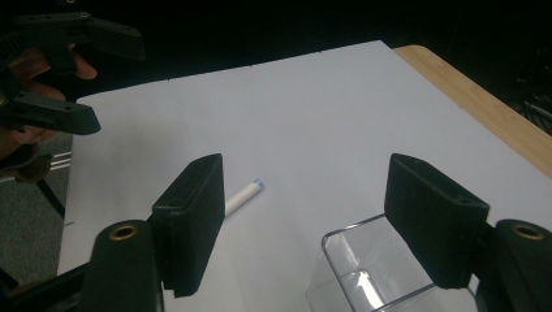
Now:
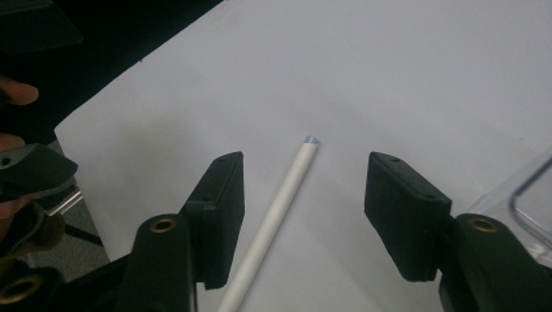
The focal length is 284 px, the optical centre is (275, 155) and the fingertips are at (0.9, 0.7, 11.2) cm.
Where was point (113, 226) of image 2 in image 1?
[87, 203]
